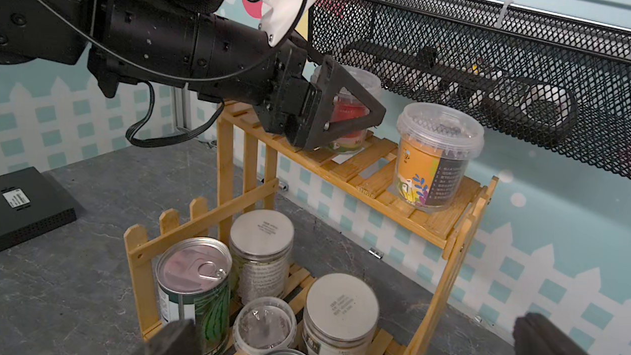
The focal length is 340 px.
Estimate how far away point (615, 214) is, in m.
0.439
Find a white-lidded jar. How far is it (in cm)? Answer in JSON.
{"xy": [340, 318], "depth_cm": 36.9}
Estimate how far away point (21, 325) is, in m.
0.417
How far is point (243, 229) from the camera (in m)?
0.453
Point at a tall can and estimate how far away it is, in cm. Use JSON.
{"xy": [193, 268], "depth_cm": 36.5}
